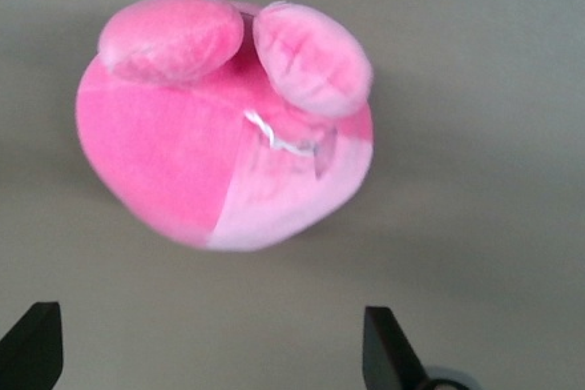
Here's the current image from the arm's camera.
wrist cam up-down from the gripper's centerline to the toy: 5.4 centimeters up.
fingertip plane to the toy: 8.8 centimeters.
